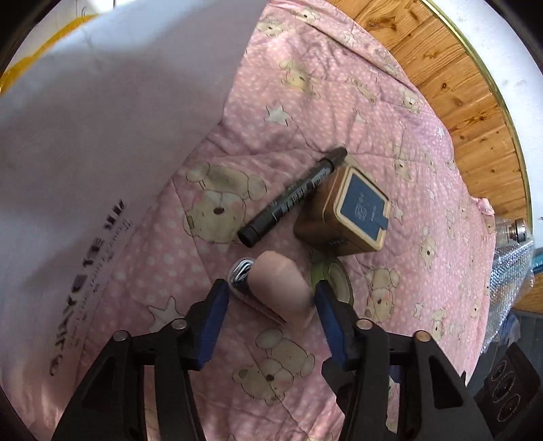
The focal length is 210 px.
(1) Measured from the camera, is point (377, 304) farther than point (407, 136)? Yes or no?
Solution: no
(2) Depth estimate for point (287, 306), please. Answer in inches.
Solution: 4.4 inches
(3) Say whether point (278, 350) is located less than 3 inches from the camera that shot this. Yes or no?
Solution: no
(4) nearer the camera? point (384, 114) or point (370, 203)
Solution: point (370, 203)
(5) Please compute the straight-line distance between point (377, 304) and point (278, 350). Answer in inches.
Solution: 4.2 inches
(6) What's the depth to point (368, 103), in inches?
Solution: 9.4 inches
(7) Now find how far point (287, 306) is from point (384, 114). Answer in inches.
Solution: 12.1 inches
